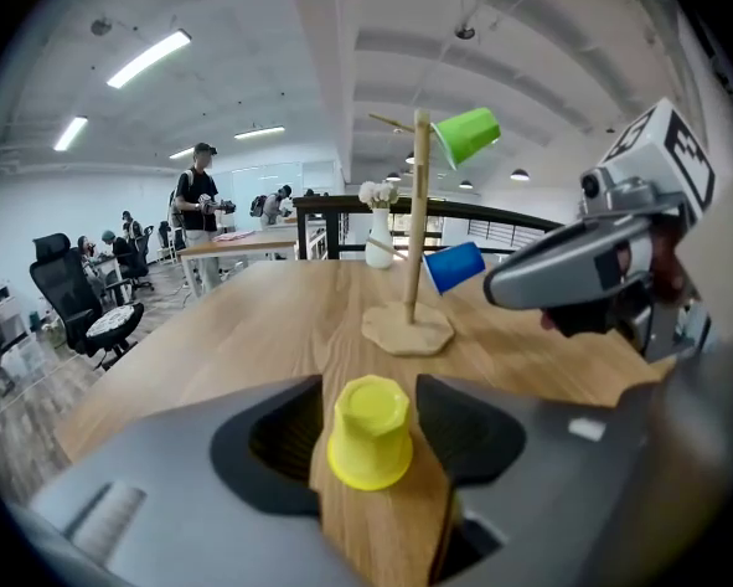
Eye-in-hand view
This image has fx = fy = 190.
more remote of pixel (318, 211) and pixel (246, 287):
pixel (318, 211)
more remote of pixel (385, 359) and pixel (486, 329):
pixel (486, 329)
more remote of pixel (295, 386) and pixel (490, 353):
pixel (490, 353)
